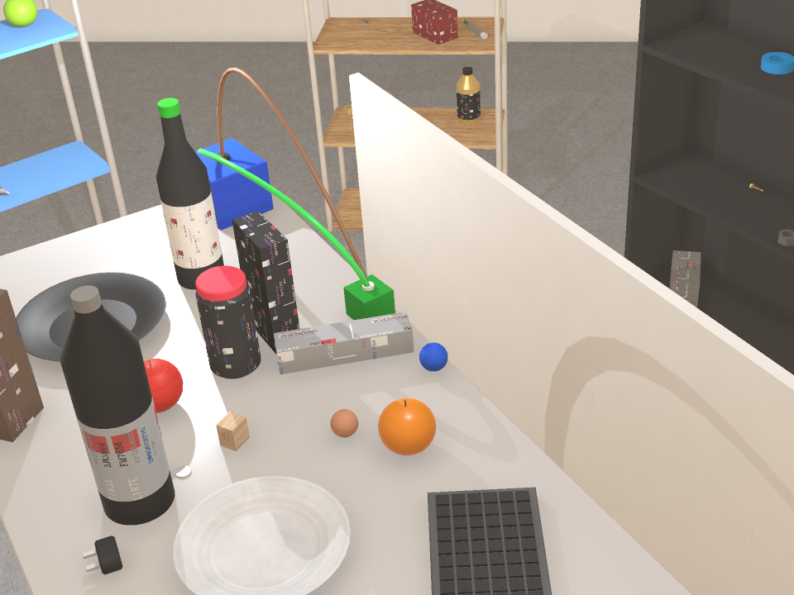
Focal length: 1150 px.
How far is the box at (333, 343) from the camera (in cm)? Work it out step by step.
Physical size ≈ 19.0 cm
Opposite edges: (276, 353), (412, 331)
Size in the image = √((412 - 276)² + (353 - 331)²) = 138 px
Distance = focal length × physical size / size in the image = 1150 × 19.0 / 138 = 158.3 cm
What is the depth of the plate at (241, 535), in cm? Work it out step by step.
Physical size ≈ 20.2 cm
Opposite edges: (176, 535), (349, 535)
Size in the image = 349 - 176 = 173 px
Distance = focal length × physical size / size in the image = 1150 × 20.2 / 173 = 134.3 cm
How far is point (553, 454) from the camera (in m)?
1.887
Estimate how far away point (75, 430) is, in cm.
152.8
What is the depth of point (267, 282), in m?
1.565
